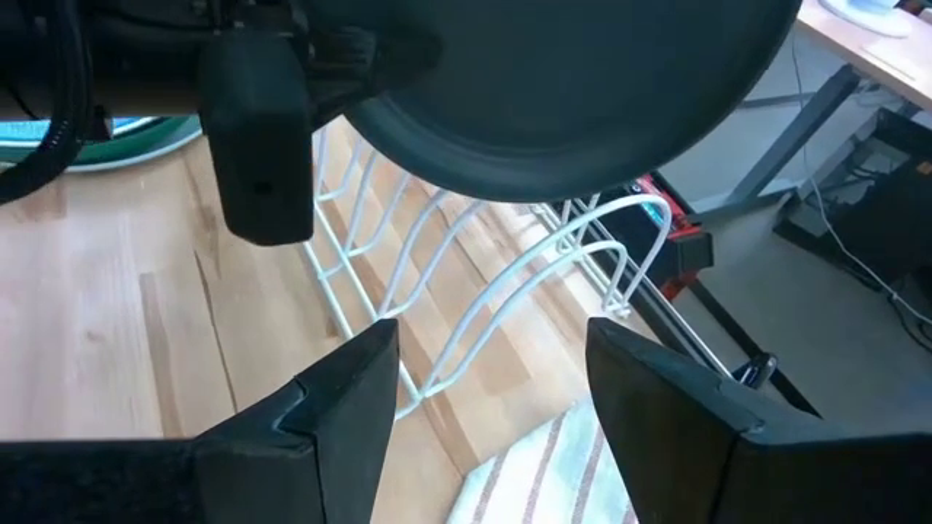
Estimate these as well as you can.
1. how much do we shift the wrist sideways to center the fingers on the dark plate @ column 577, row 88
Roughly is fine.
Right: 5 centimeters.
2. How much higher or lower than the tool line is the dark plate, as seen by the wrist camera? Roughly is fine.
Up: 5 centimeters.
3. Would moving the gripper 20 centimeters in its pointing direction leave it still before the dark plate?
No.
